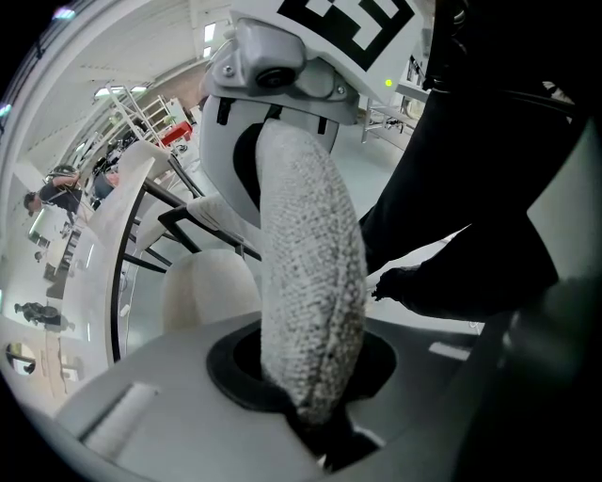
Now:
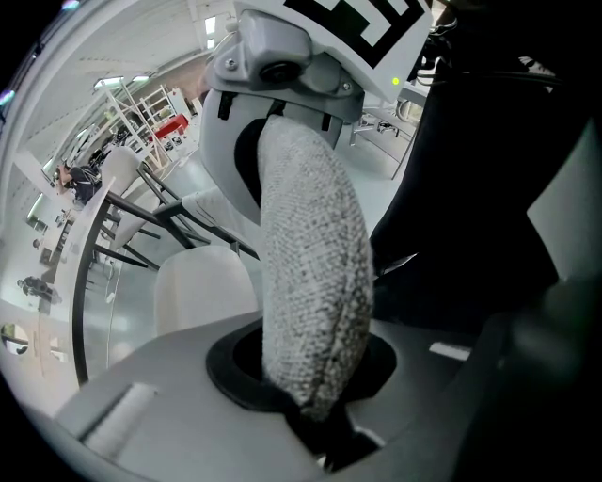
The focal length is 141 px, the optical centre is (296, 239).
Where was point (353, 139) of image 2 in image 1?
[364, 137]
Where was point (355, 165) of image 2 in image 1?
[370, 160]
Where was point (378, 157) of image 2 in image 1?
[388, 152]
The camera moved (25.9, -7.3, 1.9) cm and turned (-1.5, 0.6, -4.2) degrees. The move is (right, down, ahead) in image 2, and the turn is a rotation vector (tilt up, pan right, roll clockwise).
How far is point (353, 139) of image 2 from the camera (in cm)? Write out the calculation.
Same point in image 1: (364, 137)
Lens distortion: too large to triangulate
Depth by eye ≈ 143.4 cm
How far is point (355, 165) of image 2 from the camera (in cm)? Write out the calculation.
Same point in image 1: (370, 160)
Lens distortion: too large to triangulate
Depth by eye ≈ 131.0 cm
